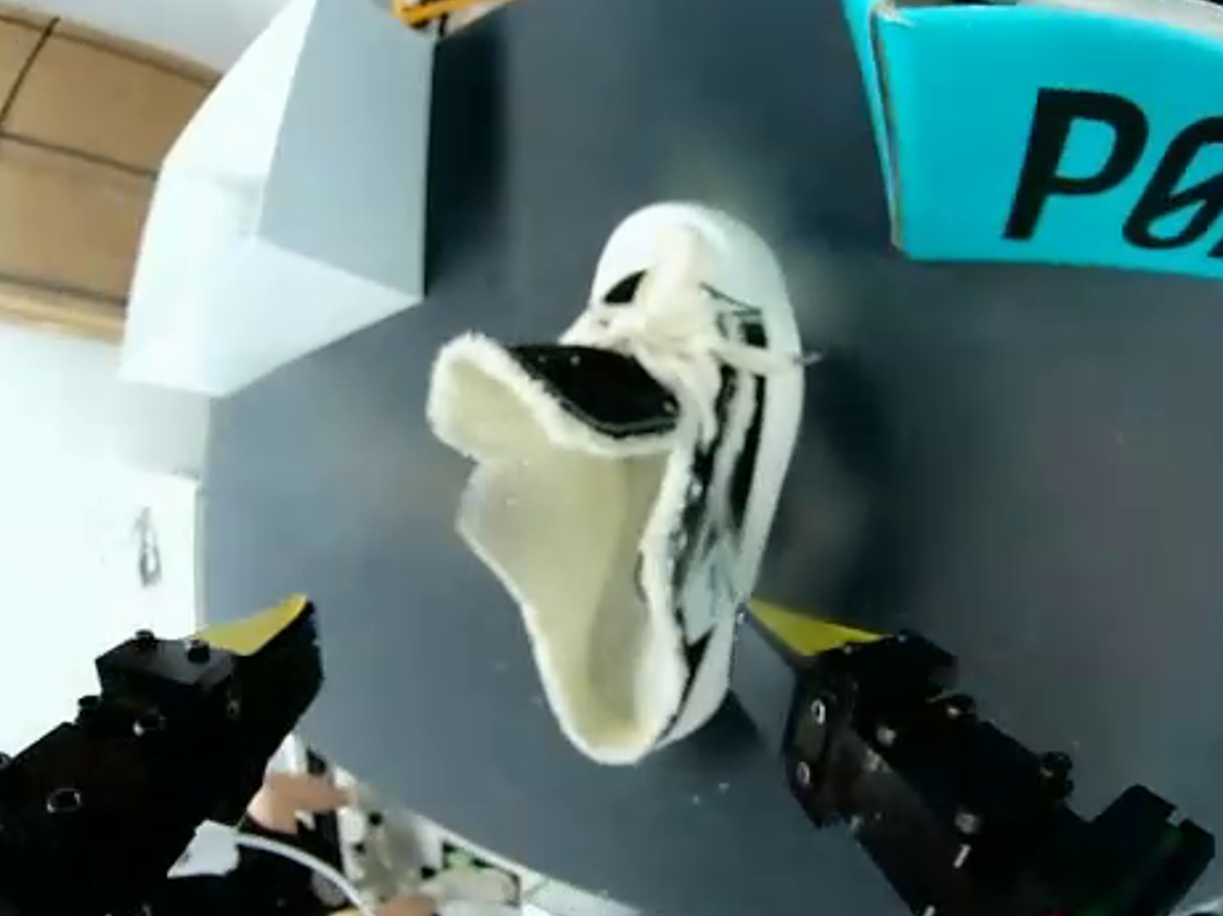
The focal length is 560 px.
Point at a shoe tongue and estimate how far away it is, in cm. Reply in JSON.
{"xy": [600, 388], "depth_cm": 17.7}
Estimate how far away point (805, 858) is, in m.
0.19
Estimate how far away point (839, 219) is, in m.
0.24
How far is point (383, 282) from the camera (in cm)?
38.3
